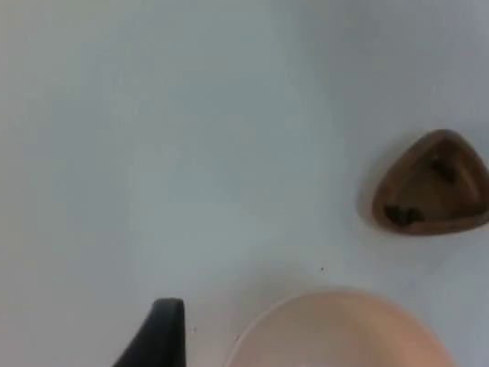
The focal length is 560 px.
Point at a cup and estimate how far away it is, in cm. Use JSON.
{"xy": [433, 184], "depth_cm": 40.2}
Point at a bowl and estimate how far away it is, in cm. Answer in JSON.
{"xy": [344, 341], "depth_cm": 34.0}
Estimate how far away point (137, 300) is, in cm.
35.4
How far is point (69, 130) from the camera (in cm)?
38.1
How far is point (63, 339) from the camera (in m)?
0.339
